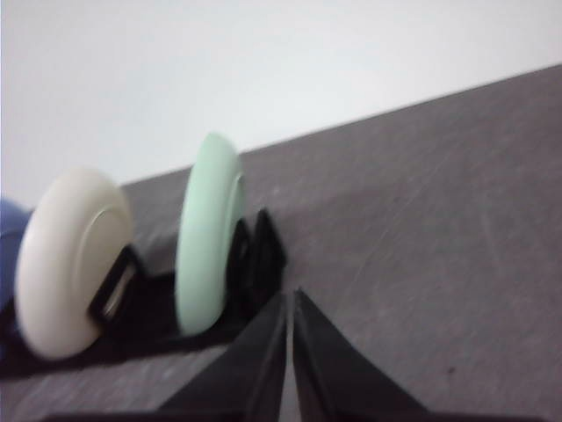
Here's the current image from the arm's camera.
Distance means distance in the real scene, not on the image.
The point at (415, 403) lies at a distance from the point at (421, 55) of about 715 millimeters.
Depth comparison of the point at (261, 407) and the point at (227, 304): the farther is the point at (227, 304).
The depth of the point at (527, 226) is 405 millimeters.
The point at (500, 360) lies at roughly 305 millimeters from the camera.
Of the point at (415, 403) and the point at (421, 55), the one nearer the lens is the point at (415, 403).
